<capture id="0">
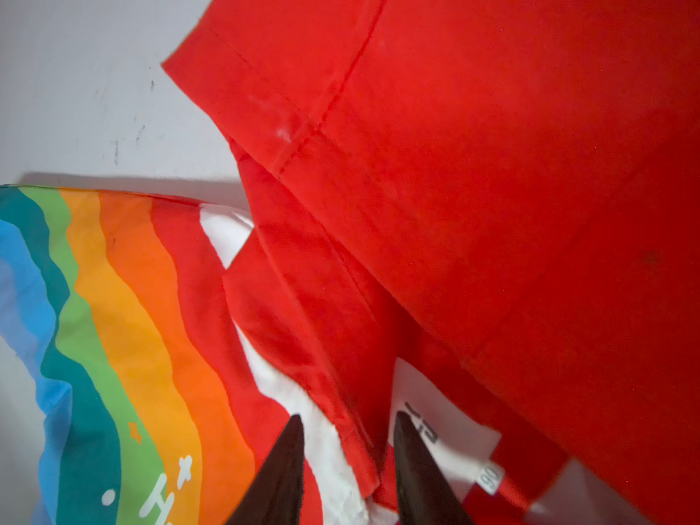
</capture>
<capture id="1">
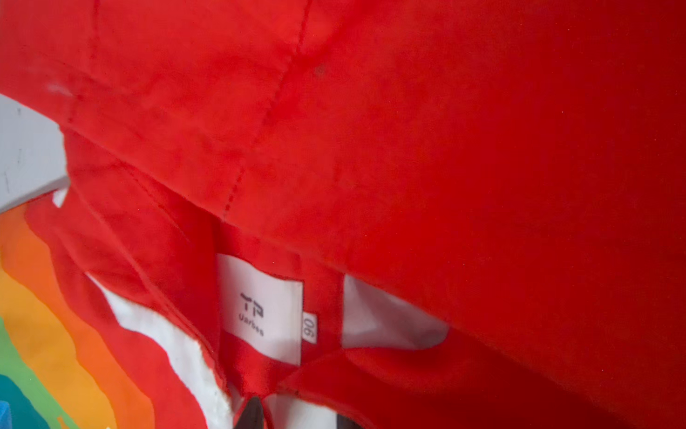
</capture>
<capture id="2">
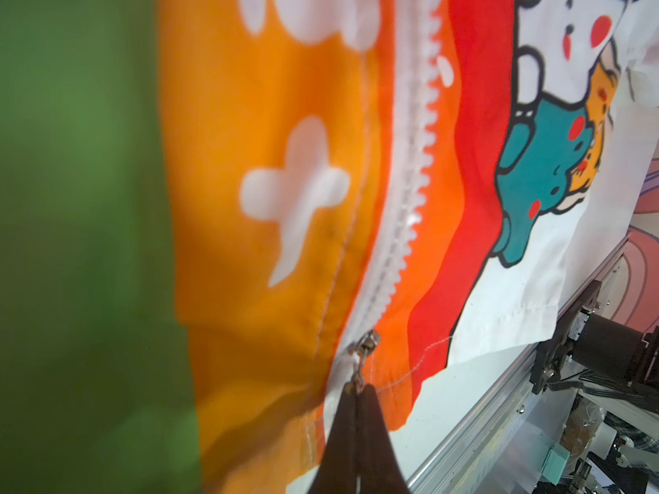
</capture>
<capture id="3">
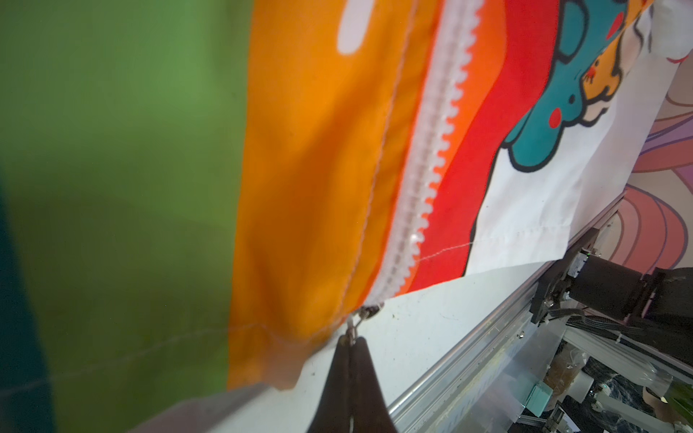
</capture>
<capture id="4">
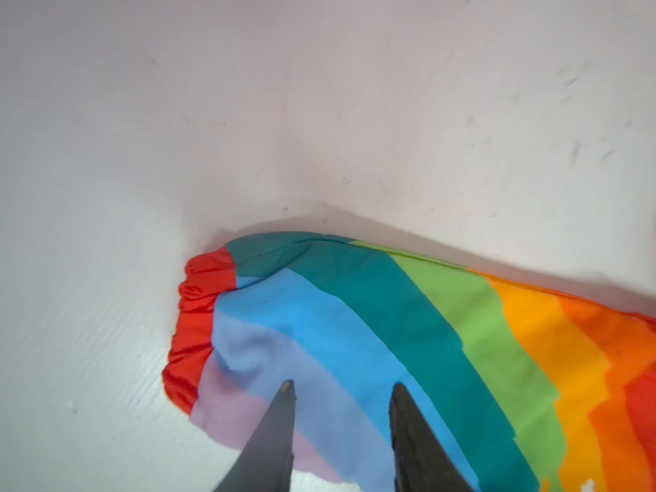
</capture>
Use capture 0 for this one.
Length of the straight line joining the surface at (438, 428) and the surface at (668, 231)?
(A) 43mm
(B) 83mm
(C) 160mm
B
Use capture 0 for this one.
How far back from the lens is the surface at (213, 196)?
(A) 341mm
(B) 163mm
B
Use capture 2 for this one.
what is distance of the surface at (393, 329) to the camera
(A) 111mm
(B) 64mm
A
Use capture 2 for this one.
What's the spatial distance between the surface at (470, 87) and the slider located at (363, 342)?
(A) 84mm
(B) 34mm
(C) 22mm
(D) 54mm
A
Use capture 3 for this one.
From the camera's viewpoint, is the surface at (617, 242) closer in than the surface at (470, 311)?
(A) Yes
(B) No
B
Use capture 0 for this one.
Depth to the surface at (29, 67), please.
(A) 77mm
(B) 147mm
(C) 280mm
C
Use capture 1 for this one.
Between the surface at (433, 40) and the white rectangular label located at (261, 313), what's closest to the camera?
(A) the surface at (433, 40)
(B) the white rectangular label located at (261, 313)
A
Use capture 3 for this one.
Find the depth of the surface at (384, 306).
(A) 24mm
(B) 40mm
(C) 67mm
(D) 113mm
D
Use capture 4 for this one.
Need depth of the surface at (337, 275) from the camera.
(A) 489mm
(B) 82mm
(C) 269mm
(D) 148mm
D
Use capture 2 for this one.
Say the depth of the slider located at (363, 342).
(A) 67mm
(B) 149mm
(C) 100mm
C
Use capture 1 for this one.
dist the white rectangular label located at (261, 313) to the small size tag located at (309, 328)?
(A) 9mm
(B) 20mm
B
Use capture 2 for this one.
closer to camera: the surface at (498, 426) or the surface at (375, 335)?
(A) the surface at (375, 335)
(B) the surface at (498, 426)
A
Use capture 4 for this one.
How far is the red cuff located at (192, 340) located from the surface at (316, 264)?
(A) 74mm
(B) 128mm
A
